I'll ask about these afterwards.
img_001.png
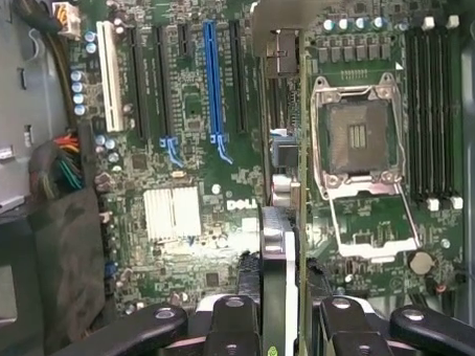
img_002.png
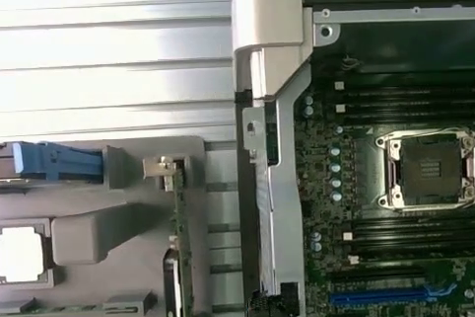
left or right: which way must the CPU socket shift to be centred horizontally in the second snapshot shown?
Left
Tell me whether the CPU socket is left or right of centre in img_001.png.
Right
